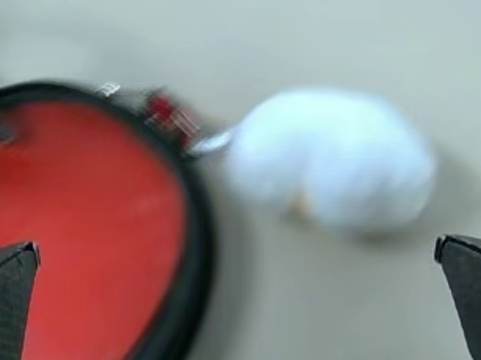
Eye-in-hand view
**Question:** Please check if the soft white puff located at (327, 156)'s width goes beyond 6 centimetres. (Y/N)
**Answer:** N.

**Question:** The soft white puff located at (327, 156) length? Give it in centimetres. Reply in plain English.
**Answer:** In real life, the soft white puff located at (327, 156) is about 6.5 centimetres long.

**Question:** At what distance from the camera does the soft white puff located at (327, 156) appear? Give it in centimetres. Reply in plain English.
**Answer:** In camera coordinates, the soft white puff located at (327, 156) has a depth of 18.4 centimetres.

